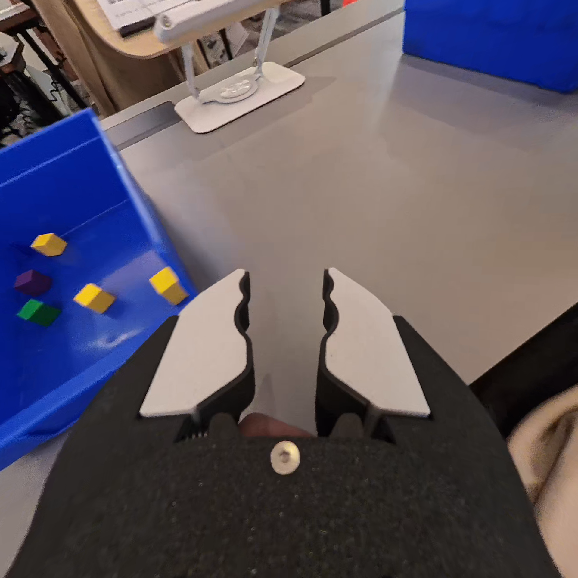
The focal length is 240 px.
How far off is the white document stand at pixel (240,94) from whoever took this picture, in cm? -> Estimated at 44.0cm.
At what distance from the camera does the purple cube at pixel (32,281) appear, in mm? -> The purple cube at pixel (32,281) sits about 270mm away.
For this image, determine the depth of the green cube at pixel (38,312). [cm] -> I'd say 24.6cm.
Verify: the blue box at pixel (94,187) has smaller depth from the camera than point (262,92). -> Yes.
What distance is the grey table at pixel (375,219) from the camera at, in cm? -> Somewhere near 25.1cm.
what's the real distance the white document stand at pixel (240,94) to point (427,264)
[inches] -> Somewhere around 17.8in.
